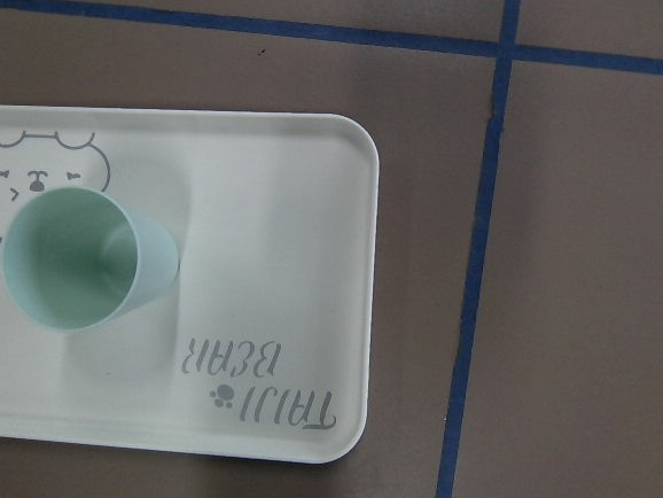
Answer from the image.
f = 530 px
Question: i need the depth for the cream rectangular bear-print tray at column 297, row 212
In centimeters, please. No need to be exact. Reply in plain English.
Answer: Measured from the camera, the cream rectangular bear-print tray at column 297, row 212 is 35 cm away.

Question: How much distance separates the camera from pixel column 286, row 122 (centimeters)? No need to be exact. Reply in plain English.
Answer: Pixel column 286, row 122 sits 35 cm from the camera.

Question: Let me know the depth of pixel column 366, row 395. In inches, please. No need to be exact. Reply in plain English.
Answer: The z-distance from the camera to pixel column 366, row 395 is 13 in.

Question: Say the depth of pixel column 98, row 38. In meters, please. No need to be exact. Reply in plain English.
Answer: From where the picture was taken, pixel column 98, row 38 is about 0.37 m away.

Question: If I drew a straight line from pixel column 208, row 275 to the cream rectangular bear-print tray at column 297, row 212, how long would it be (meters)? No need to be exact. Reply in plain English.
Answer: Straight-line distance, pixel column 208, row 275 to the cream rectangular bear-print tray at column 297, row 212: 0.07 m.

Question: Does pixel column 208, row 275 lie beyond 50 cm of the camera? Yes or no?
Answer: no

